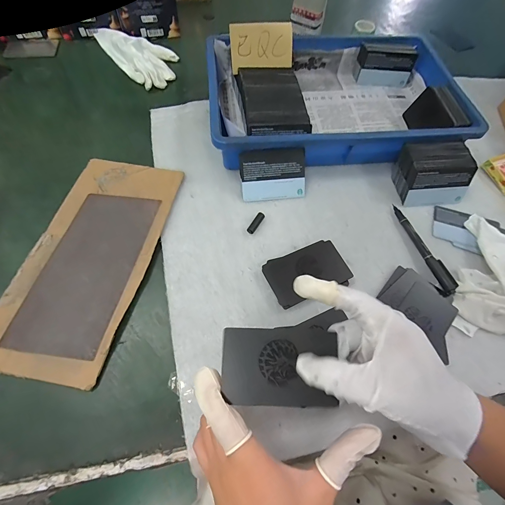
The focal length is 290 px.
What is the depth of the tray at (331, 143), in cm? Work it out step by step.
Opposite edges: (210, 136), (489, 124)
Real size ≈ 43.3 cm
Apparent size = √((489 - 210)² + (136 - 124)²) = 279 px
Depth = focal length × real size / apparent size = 290 × 43.3 / 279 = 45.0 cm
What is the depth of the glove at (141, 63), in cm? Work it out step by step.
Opposite edges: (95, 39), (175, 76)
Real size ≈ 15.9 cm
Apparent size = √((175 - 95)² + (76 - 39)²) = 88 px
Depth = focal length × real size / apparent size = 290 × 15.9 / 88 = 52.4 cm
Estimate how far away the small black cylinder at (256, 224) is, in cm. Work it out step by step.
Opposite edges: (262, 213), (248, 233)
Real size ≈ 3.2 cm
Apparent size = √((262 - 248)² + (233 - 213)²) = 24 px
Depth = focal length × real size / apparent size = 290 × 3.2 / 24 = 38.7 cm
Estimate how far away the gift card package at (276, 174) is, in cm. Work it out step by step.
Opposite edges: (239, 174), (305, 174)
Real size ≈ 8.7 cm
Apparent size = 305 - 239 = 66 px
Depth = focal length × real size / apparent size = 290 × 8.7 / 66 = 38.2 cm
